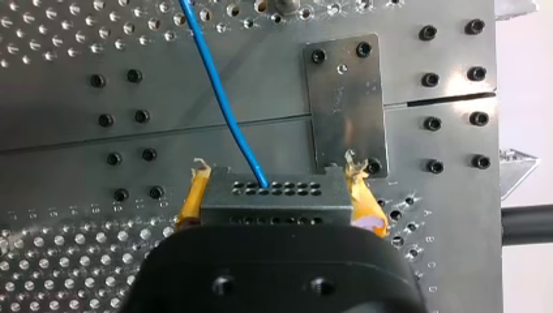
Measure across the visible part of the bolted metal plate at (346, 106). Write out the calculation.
True span ≈ 5.2 cm
Edges: (311, 111), (382, 104)
Span in pixels = √((382 - 311)² + (111 - 104)²) = 71 px
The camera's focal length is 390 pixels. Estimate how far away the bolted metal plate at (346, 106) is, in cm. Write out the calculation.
Distance from the camera = focal length · true span / span in pixels = 390 · 5.2 / 71 = 28.6 cm
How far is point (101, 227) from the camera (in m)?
0.331
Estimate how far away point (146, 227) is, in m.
0.325
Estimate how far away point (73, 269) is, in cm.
34.3
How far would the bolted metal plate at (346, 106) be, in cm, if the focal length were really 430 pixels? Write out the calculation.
Distance from the camera = focal length · true span / span in pixels = 430 · 5.2 / 71 = 31.5 cm
